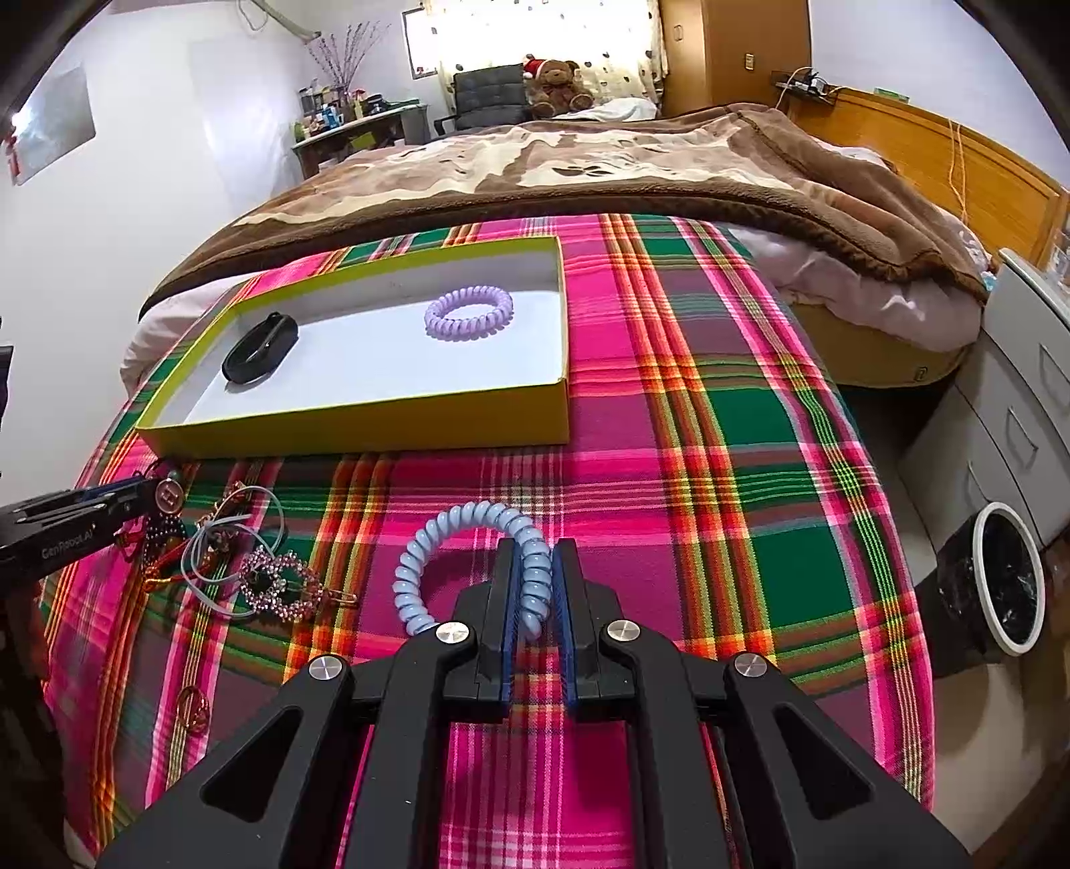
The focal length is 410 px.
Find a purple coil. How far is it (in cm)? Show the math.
Pixel: (443, 327)
Endpoints: (424, 321), (513, 306)
Apparent size = sqrt((513 - 424)**2 + (321 - 306)**2) = 90 px
Physical size ~ 5.3 cm
Depth = focal length * physical size / apparent size = 410 * 5.3 / 90 = 24.1 cm
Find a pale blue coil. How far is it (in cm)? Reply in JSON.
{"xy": [485, 514], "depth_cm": 13.7}
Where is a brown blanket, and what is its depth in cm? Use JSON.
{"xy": [741, 164], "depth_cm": 81.0}
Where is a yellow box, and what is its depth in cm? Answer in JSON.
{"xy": [362, 382], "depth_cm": 21.4}
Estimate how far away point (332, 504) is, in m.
0.164
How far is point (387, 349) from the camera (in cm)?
23.1
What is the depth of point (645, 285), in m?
0.249
